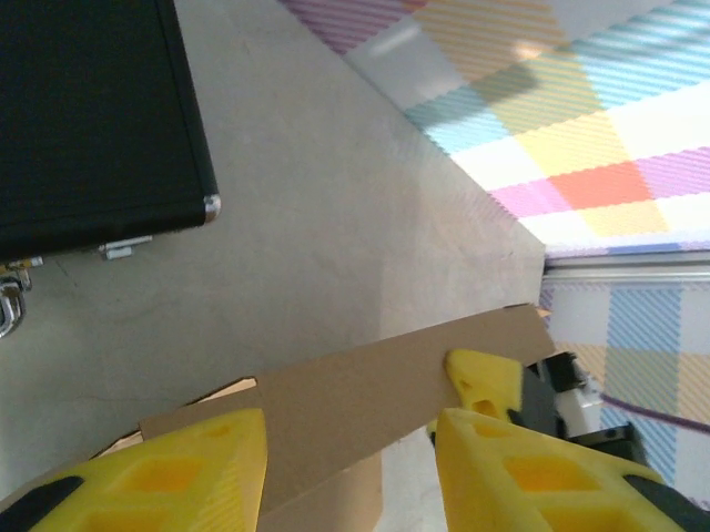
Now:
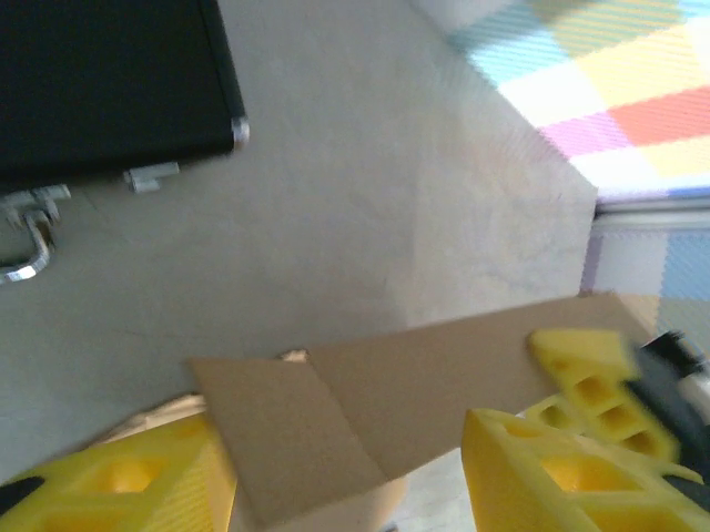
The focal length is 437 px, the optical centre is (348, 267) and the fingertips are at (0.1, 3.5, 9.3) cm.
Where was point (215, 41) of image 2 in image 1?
[190, 124]
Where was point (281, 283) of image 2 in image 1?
[247, 342]
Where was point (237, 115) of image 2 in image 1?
[209, 190]
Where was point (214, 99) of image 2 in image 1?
[188, 175]
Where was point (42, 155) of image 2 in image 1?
[19, 230]
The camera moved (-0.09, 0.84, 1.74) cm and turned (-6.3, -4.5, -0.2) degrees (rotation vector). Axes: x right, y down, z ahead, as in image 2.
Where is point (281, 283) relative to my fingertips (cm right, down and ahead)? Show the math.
Same point in image 1: (247, 342)
Lens distortion: small
Without the rotation = (247, 342) rotated by (6.3, 4.5, 0.2) degrees = (283, 292)
Parallax in y = 292 - 283 = 9 px, too small to triangulate
Estimated depth ≈ 31.3 cm
Right of the camera = (x - centre x) · depth / focal length = (281 - 348) · 31.3 / 437 = -4.8 cm
Down from the camera = (y - centre y) · depth / focal length = (283 - 267) · 31.3 / 437 = 1.1 cm
From the fingertips = (right, down, depth) - fingertips = (-4.8, 1.1, 31.3) - (0.1, 3.5, 9.3) = (-4.9, -2.4, 22.0) cm
Between the fingers? no
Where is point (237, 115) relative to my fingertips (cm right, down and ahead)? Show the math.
Same point in image 1: (209, 190)
Lens distortion: small
Without the rotation = (209, 190) rotated by (6.3, 4.5, 0.2) degrees = (243, 141)
Parallax in y = 141 - 115 = 26 px
Pixels from centre = 141 - 267 = -126 px
Depth = (focal length · move down - pixels from centre · move ahead) / parallax = (437 · 0.84 - (-126) · 1.74) / 26 = (367.08 - (-219.24)) / 26 = 586.32 / 26 = 22.6 cm
Right of the camera = (x - centre x) · depth / focal length = (237 - 348) · 22.6 / 437 = -5.7 cm
Down from the camera = (y - centre y) · depth / focal length = (115 - 267) · 22.6 / 437 = -7.9 cm
From the fingertips = (right, down, depth) - fingertips = (-5.7, -7.9, 22.6) - (0.1, 3.5, 9.3) = (-5.8, -11.4, 13.3) cm
Between the fingers? no
